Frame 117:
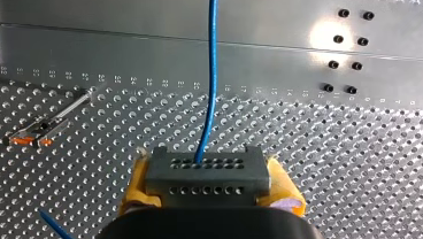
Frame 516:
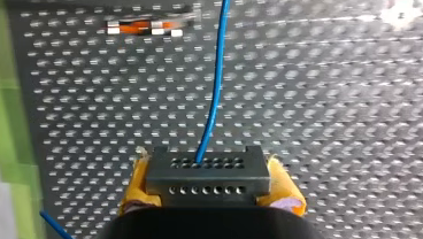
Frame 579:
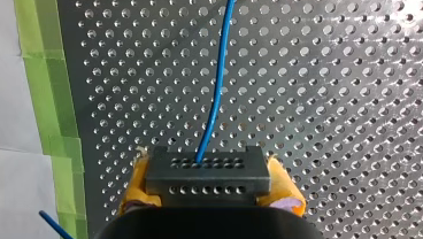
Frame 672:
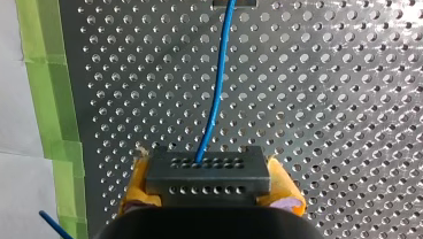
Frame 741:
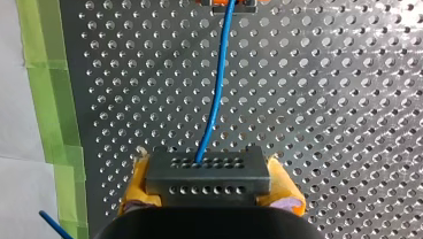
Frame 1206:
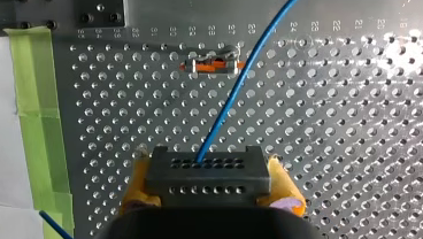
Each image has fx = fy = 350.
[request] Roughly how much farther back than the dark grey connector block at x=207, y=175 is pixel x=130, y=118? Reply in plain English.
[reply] 26.4 cm farther.
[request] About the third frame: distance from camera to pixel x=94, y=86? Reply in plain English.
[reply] The camera is 38.3 cm from pixel x=94, y=86.
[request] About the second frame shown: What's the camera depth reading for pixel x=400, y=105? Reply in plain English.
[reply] Roughly 33.9 cm.
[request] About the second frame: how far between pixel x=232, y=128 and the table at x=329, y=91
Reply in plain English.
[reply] About 10.2 cm, straight-line.
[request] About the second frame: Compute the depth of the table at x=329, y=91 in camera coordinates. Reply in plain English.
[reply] Its depth is about 34.2 cm.
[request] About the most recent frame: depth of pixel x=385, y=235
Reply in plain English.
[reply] Approximately 37.7 cm.
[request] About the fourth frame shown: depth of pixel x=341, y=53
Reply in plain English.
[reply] 34.2 cm.
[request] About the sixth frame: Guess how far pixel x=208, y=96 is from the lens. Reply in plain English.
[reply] It's 36.5 cm away.
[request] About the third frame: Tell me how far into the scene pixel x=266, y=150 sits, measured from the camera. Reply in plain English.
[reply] Roughly 38.3 cm from the viewpoint.
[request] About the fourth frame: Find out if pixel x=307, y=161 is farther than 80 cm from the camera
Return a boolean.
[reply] false
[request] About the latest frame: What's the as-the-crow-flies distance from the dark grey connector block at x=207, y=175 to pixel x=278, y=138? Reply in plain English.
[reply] Straight line: 26.4 cm.
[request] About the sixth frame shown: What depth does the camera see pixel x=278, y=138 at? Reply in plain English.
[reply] I'd say 36.9 cm.
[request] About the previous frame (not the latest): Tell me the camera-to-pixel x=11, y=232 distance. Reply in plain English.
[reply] Roughly 47.4 cm from the viewpoint.
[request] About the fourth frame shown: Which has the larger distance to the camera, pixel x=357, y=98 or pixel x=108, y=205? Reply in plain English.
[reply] Pixel x=108, y=205, by depth.
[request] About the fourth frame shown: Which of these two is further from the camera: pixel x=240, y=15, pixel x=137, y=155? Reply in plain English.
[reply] Farther: pixel x=137, y=155
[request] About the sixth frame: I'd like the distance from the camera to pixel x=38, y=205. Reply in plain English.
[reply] 41.8 cm.
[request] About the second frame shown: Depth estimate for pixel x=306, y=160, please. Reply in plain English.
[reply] Approximately 36.6 cm.
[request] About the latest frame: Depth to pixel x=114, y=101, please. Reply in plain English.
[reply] About 38.0 cm.
